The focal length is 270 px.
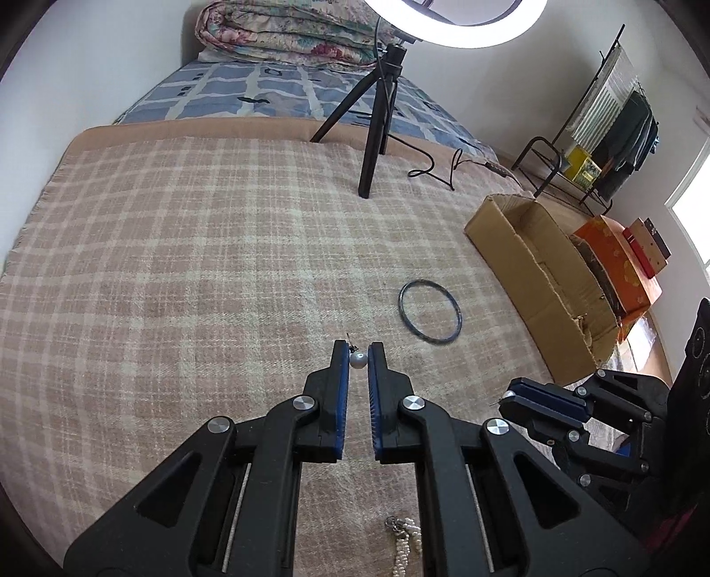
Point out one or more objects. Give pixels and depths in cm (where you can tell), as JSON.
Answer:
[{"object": "cardboard box", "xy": [537, 284], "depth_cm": 25.6}, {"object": "black tripod", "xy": [377, 133], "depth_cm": 30.0}, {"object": "dark bangle", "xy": [429, 318]}, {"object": "orange box", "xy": [617, 266]}, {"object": "pearl earring", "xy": [357, 360], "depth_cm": 11.8}, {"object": "plaid blanket", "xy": [200, 266], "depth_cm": 20.3}]

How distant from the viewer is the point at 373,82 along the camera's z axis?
277 mm

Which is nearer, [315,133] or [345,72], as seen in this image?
[315,133]

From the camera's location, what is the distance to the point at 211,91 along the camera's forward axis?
0.46 m

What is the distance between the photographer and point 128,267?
0.18 meters

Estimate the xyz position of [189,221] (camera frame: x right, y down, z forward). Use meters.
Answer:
(-0.161, -0.057, 0.225)

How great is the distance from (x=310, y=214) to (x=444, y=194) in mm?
229

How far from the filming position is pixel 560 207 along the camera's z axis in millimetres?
1708

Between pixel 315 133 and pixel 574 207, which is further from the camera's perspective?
pixel 574 207

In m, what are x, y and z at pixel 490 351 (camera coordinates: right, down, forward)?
(0.134, 0.071, 0.244)

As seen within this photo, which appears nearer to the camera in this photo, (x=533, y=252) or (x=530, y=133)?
(x=533, y=252)

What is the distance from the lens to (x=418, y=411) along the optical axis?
73 mm

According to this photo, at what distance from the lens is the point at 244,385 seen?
16.5cm

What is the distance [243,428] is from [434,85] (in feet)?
6.02

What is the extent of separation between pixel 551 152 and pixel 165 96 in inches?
88.32

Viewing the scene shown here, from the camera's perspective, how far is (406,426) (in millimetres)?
71

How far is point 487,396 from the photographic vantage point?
0.21 metres

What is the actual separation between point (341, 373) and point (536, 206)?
0.45 meters
